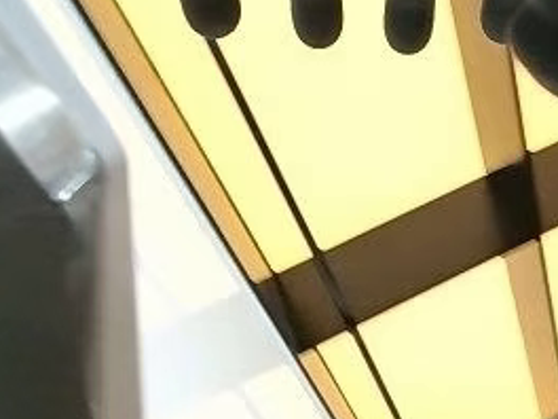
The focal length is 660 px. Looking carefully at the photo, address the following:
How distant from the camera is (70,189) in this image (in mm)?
327

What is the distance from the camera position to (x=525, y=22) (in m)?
0.064

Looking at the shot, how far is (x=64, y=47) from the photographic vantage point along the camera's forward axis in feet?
1.042

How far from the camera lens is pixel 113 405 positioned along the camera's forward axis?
8.68 inches

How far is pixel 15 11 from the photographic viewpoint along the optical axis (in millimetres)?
291

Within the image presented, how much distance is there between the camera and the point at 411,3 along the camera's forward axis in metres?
0.170

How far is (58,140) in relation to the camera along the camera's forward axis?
1.049 feet
